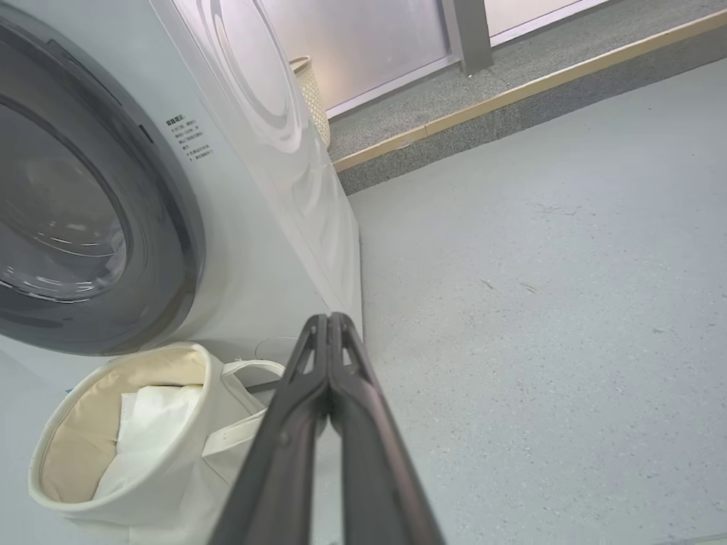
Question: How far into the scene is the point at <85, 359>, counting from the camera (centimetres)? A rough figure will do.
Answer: 63cm.

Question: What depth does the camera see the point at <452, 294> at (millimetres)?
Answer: 733mm.

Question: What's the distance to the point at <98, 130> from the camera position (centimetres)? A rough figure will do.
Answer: 34cm.

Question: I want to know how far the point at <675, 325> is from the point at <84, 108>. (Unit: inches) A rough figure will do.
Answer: 30in.

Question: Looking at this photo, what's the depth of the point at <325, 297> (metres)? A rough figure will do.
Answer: 0.56m.

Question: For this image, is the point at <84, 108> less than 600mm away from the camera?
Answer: Yes.

